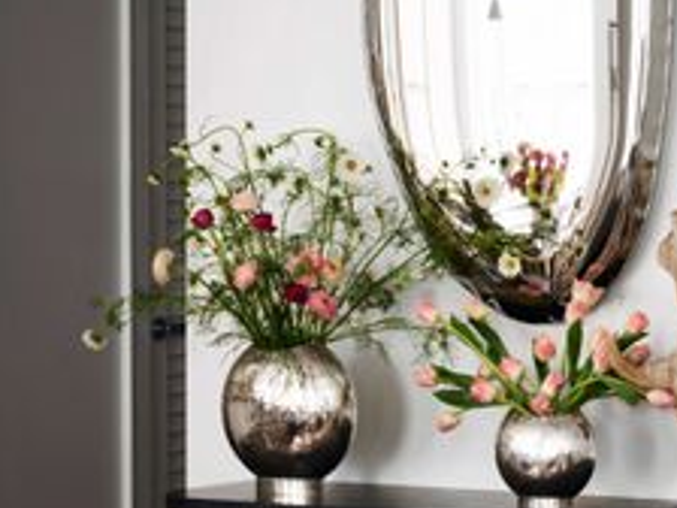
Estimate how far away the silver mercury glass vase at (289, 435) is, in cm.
388.9
